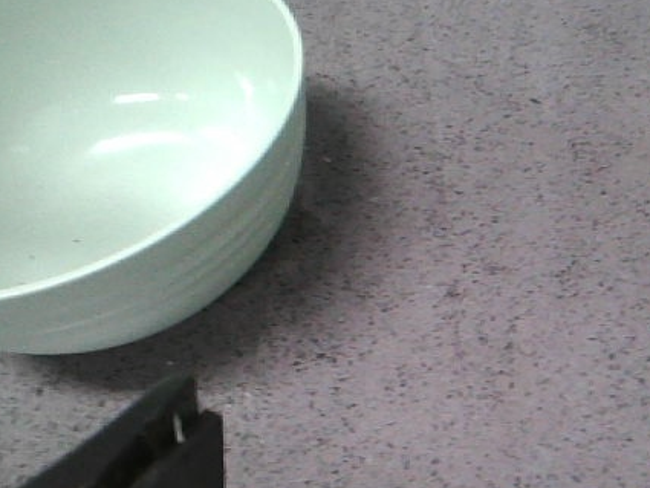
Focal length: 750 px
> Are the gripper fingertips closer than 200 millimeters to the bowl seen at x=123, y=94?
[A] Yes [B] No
B
